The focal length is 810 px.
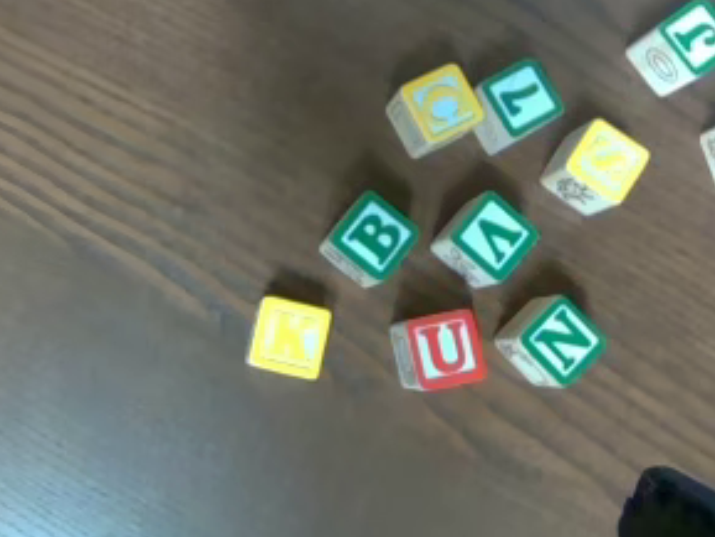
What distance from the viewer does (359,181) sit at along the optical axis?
0.388 meters

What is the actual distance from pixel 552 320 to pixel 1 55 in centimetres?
28.1

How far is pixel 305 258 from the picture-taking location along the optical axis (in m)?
0.378

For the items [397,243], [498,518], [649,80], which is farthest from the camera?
[649,80]

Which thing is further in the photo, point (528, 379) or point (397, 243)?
point (528, 379)

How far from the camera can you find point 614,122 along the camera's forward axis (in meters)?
0.416

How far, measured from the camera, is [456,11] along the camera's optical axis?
407 mm

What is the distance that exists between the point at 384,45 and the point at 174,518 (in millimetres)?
244

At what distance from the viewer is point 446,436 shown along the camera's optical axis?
0.382 m

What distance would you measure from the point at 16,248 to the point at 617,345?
0.935 feet

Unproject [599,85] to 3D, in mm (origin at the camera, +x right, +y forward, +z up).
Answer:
(118, 417, 91)

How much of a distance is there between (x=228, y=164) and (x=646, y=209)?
20.4cm

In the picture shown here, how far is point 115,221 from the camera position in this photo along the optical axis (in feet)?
1.188

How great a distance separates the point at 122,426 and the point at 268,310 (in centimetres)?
8.7

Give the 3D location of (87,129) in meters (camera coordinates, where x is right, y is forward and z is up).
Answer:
(-0.127, 0.364, 0.066)

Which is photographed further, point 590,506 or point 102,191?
point 590,506

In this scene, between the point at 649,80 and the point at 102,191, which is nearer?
the point at 102,191

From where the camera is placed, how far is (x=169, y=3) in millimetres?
379

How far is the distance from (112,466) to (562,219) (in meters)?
0.241

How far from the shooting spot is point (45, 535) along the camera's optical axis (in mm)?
341

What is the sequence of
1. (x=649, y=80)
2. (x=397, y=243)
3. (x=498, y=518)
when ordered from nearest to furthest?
1. (x=397, y=243)
2. (x=498, y=518)
3. (x=649, y=80)

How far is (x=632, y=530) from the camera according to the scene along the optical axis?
0.101 meters

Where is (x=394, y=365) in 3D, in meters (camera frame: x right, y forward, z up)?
(0.016, 0.381, -0.044)
